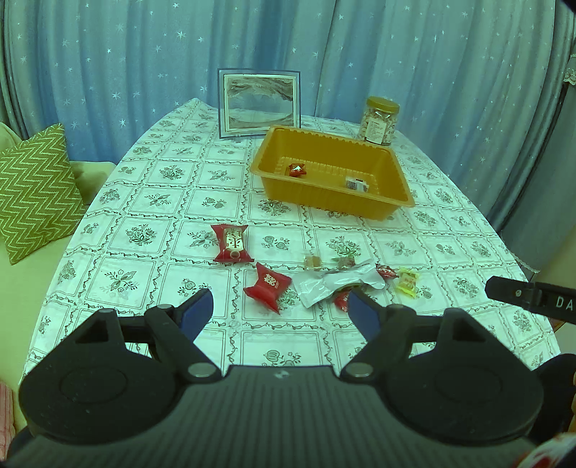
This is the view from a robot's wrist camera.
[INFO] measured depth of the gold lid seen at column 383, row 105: 62 centimeters.
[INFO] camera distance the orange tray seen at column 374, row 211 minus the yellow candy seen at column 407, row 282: 10 centimeters.
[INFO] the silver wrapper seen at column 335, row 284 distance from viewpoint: 31 centimeters.
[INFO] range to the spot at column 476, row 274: 37 centimeters.
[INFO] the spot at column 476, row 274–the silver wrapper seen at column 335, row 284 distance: 28 centimeters.
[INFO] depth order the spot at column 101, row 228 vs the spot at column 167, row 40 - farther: The spot at column 167, row 40.
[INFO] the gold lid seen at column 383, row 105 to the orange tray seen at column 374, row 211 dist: 36 centimeters.
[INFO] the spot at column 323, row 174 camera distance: 54 centimeters.
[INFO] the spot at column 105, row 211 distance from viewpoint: 38 centimeters.
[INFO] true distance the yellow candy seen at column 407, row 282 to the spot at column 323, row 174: 29 centimeters.
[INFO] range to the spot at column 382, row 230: 43 centimeters.
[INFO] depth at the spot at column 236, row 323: 28 centimeters.
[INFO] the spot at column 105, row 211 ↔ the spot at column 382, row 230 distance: 47 centimeters.
